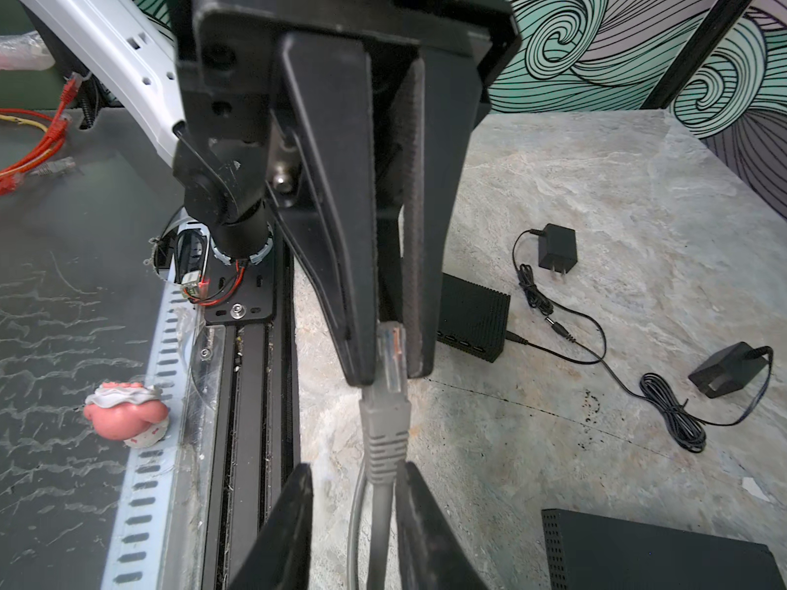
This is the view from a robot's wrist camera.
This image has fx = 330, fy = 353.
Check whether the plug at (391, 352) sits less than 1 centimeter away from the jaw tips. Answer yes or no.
No
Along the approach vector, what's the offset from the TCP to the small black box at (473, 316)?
22.8 centimeters
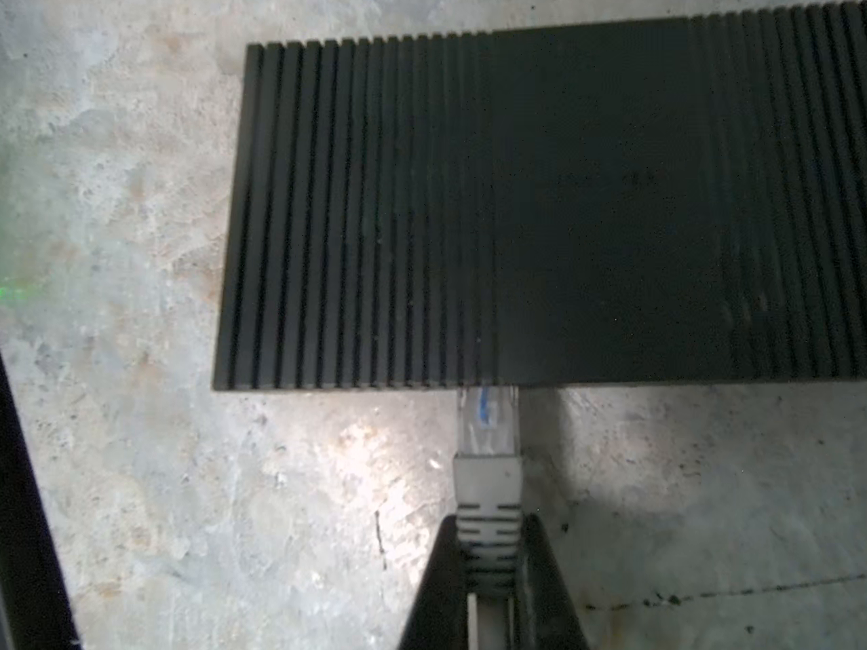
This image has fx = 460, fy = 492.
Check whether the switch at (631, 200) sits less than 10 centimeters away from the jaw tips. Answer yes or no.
Yes
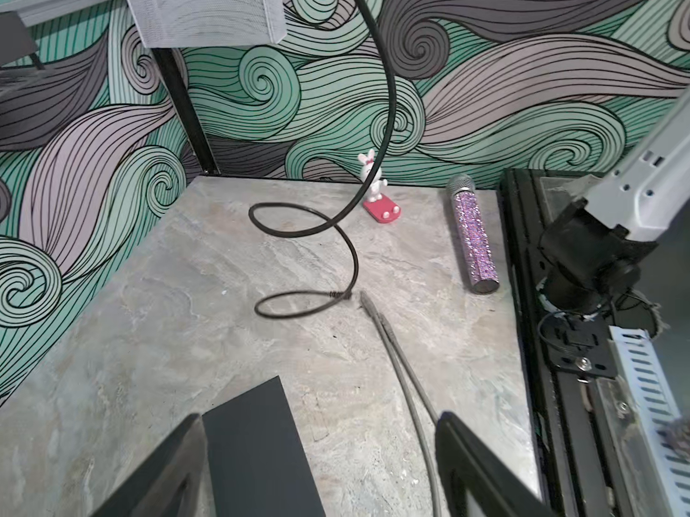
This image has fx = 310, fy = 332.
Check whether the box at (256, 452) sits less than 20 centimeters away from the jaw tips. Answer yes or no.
No
